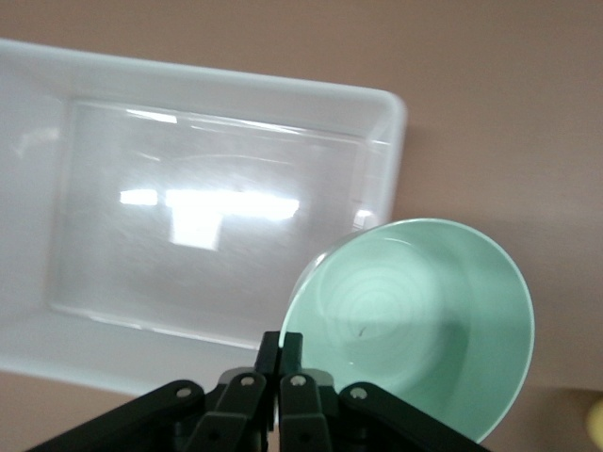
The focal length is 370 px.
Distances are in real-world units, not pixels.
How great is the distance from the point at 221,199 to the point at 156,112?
105 millimetres

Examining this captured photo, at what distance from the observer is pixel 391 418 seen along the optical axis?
98 millimetres

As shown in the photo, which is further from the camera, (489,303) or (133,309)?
(133,309)

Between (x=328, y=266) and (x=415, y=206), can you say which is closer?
(x=328, y=266)

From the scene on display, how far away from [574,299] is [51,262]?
506mm

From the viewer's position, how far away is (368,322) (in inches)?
8.31

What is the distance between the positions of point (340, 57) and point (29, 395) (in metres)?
0.458

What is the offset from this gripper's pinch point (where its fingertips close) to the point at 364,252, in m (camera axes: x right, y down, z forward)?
(0.044, -0.050, 0.040)

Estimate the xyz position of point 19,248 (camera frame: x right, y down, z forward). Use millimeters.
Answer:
(-261, 17, 331)

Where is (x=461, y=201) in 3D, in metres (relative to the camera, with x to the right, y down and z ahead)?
(0.146, -0.026, 0.339)

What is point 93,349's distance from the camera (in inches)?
12.17

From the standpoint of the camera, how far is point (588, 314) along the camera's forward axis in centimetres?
33.5

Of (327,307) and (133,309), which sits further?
(133,309)

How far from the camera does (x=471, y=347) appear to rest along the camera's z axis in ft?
0.635

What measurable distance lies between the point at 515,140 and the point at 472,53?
0.296 feet

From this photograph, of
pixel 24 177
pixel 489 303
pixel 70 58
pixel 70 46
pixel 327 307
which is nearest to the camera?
pixel 489 303

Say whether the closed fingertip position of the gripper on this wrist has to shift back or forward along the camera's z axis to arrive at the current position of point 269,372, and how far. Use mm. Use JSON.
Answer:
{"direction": "back", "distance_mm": 37}

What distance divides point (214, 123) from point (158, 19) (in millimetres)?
116

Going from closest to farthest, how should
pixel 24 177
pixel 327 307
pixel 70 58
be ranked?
pixel 327 307
pixel 70 58
pixel 24 177

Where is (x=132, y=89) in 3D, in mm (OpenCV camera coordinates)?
(-148, -121, 312)

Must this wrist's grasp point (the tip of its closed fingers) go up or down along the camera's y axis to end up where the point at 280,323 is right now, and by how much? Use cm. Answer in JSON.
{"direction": "down", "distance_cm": 2.8}

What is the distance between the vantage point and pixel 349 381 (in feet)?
0.678

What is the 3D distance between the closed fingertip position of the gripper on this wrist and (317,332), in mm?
44

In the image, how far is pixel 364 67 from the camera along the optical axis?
1.115 ft

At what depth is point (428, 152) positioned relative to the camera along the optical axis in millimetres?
339

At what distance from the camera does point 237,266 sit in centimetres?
35.3

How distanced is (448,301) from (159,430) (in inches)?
6.32
